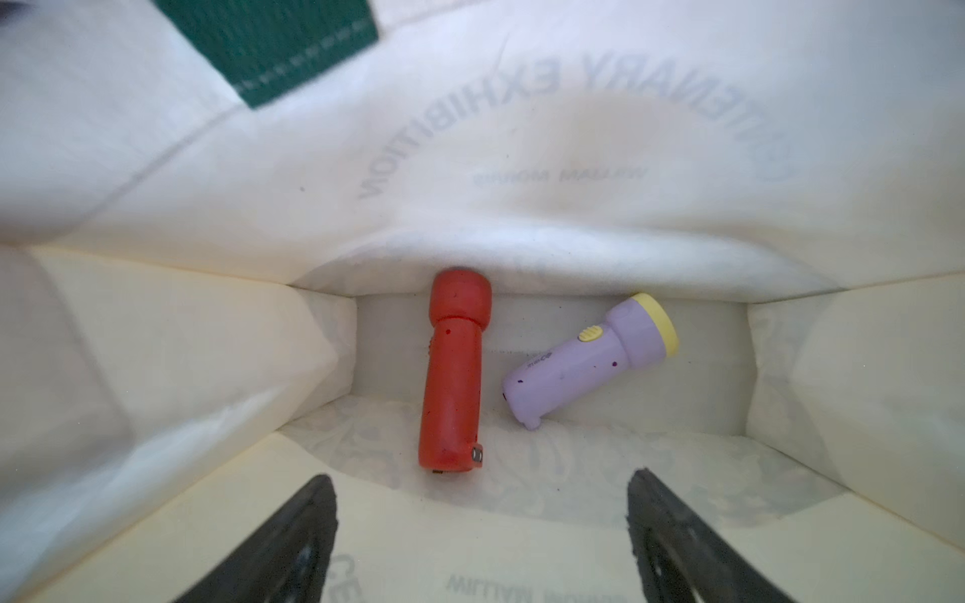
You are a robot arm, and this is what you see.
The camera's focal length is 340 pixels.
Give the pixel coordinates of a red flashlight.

<454, 376>

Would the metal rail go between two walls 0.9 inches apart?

Not in the image.

